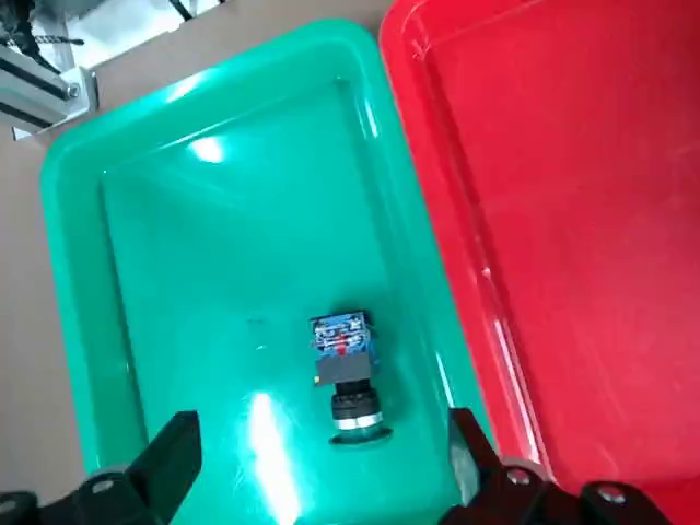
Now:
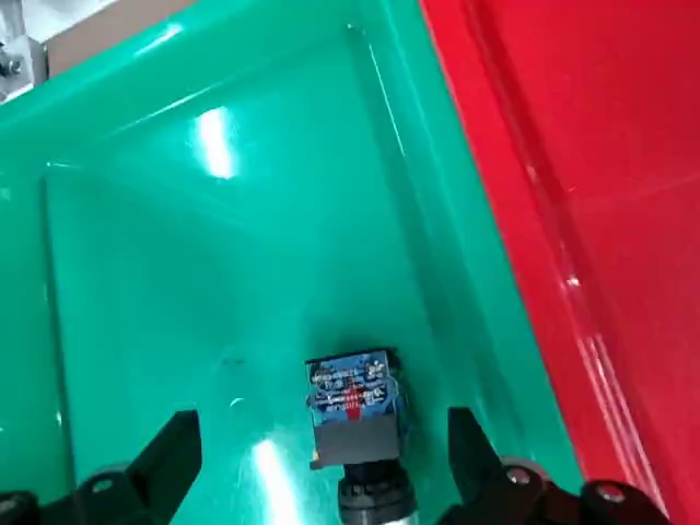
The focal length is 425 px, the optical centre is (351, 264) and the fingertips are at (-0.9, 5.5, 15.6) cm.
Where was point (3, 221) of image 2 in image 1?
[74, 218]
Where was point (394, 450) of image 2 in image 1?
[367, 373]
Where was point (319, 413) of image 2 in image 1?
[319, 351]
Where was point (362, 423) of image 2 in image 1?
[347, 358]
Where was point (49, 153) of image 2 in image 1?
[104, 166]
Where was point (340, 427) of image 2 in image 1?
[333, 360]
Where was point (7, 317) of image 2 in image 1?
[84, 288]
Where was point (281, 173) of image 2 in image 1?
[285, 183]
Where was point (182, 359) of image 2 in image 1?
[217, 318]
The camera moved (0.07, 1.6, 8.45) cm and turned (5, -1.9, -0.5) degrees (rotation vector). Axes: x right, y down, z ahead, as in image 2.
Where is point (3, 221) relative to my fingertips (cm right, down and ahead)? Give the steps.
Same point in image 1: (74, 218)
Lens distortion: small
With the camera's turn undone = (74, 218) rotated by (-5, 1.9, 0.5) degrees = (95, 254)
Parallax in x = 95 - 3 = 92 px
Pixels from centre = 95 - 351 = -256 px
Depth = (focal length * move right - pixels from centre * move ahead) / parallax = (425 * 0.07 - (-256) * 8.45) / 92 = (29.75 - (-2163.2)) / 92 = 2192.95 / 92 = 23.8 cm
Right of the camera ≈ -19.7 cm
Down from the camera ≈ -2.4 cm
From the fingertips = (right, down, depth) - fingertips = (-19.7, -2.4, 23.8) - (-0.9, 5.5, 15.6) = (-18.8, -7.9, 8.2) cm
Between the fingers? no
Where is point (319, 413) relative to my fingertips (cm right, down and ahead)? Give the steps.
Same point in image 1: (319, 351)
Lens distortion: small
With the camera's turn undone = (319, 351) rotated by (-5, 1.9, 0.5) degrees = (332, 390)
Parallax in y = 390 - 413 = -23 px
Pixels from centre = 390 - 264 = 126 px
Depth = (focal length * move down - pixels from centre * move ahead) / parallax = (425 * 1.6 - 126 * 8.45) / (-23) = (680 - 1064.7) / (-23) = -384.7 / (-23) = 16.7 cm
Right of the camera = (x - centre x) * depth / focal length = (319 - 351) * 16.7 / 425 = -1.3 cm
Down from the camera = (y - centre y) * depth / focal length = (413 - 264) * 16.7 / 425 = 5.9 cm
From the fingertips = (right, down, depth) - fingertips = (-1.3, 5.9, 16.7) - (-0.9, 5.5, 15.6) = (-0.4, 0.4, 1.1) cm
Between the fingers? maybe
